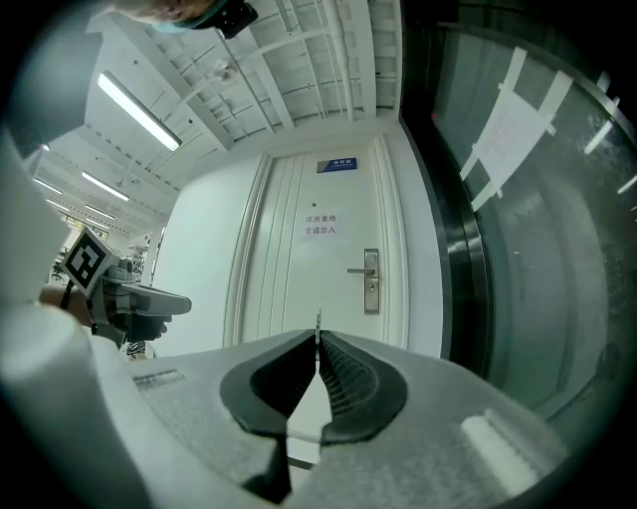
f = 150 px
point (348, 157) depth value ... 101.5 centimeters
point (206, 262) to point (348, 157) dist ... 137.0 centimeters
point (443, 335) range from camera ... 54.9 centimeters
point (235, 349) / point (381, 258) distance ... 77.8 centimeters
camera depth of point (206, 262) ... 102.4 centimeters
further back: point (247, 138) or point (358, 128) ... point (247, 138)
nearer to lens (point (381, 258) / point (235, 349)) ... point (235, 349)
